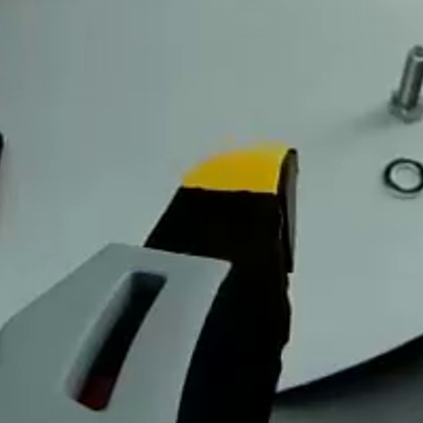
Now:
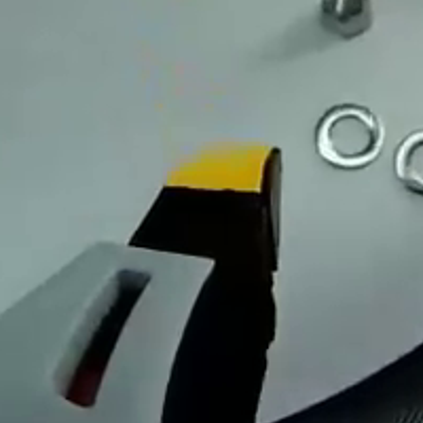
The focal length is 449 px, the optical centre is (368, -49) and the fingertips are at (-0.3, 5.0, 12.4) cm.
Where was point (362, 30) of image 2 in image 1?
[418, 118]
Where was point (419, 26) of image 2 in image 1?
out of view
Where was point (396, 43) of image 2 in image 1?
out of view
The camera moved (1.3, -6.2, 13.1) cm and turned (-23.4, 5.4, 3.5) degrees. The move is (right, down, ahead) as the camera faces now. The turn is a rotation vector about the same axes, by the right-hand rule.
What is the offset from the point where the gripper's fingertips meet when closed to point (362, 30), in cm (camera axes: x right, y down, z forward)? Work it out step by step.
Same point in image 1: (418, 118)
Lens distortion: too large to triangulate
Depth by eye ≈ 26.0 cm
Right of the camera = (x − centre x) × depth / focal length = (362 − 368) × 26.0 / 449 = -0.3 cm
Down from the camera = (y − centre y) × depth / focal length = (30 − (-49)) × 26.0 / 449 = 4.6 cm
Offset = (right, down, depth) − fingertips = (-0.3, 4.6, 26.0) − (-0.3, 5.0, 12.4) = (0.0, -0.4, 13.6) cm
Between the fingers? no
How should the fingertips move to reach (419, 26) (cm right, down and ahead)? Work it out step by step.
Same point in image 1: out of view, so can't triangulate
Depth by eye ≈ 26.9 cm
Right of the camera = (x − centre x) × depth / focal length = (419 − 368) × 26.9 / 449 = 3.1 cm
Down from the camera = (y − centre y) × depth / focal length = (26 − (-49)) × 26.9 / 449 = 4.5 cm
Offset = (right, down, depth) − fingertips = (3.1, 4.5, 26.9) − (-0.3, 5.0, 12.4) = (3.4, -0.5, 14.5) cm
Between the fingers? no
